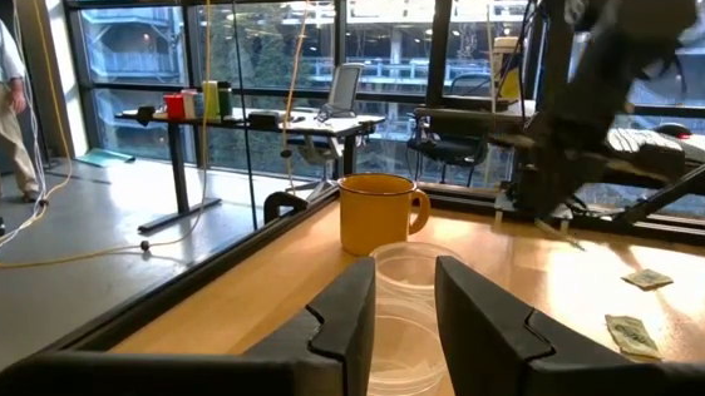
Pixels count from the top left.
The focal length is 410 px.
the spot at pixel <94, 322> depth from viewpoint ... 0.375 metres
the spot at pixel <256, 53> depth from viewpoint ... 3.332 metres
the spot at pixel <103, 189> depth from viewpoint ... 3.300 metres
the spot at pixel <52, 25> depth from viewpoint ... 3.590 metres
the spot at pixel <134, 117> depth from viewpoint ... 2.308 metres
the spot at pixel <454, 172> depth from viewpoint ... 2.690 metres
